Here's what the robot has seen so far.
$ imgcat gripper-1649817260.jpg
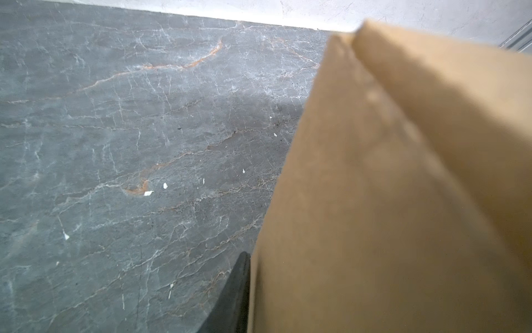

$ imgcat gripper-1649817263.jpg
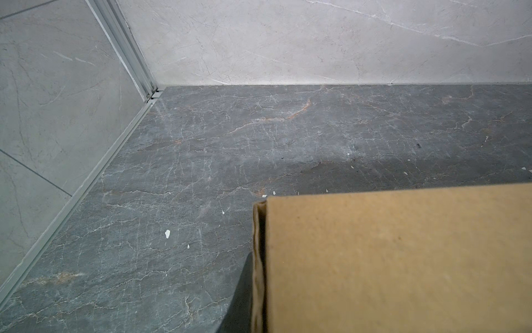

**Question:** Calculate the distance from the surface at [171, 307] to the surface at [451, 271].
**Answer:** 0.229 m.

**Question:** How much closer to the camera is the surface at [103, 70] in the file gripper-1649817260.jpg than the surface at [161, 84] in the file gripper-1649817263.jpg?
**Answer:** 0.277 m.

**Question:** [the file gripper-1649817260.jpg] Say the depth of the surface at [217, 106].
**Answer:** 0.222 m.

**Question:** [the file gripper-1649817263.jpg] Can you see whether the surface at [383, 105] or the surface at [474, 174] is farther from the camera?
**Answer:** The surface at [383, 105].

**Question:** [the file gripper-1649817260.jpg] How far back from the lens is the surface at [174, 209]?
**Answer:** 0.162 m.

